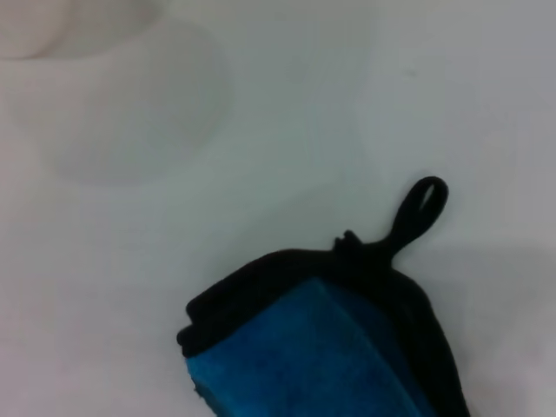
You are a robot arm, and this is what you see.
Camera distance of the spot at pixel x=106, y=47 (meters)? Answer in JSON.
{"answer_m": 0.214}
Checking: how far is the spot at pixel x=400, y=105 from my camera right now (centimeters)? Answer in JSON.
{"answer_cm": 23.4}
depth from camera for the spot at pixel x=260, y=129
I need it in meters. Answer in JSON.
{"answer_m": 0.219}
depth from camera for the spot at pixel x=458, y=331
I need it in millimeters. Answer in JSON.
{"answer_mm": 219}
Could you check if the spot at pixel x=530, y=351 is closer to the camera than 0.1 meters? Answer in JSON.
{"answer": false}
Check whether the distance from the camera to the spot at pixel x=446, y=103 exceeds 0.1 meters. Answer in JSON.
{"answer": true}
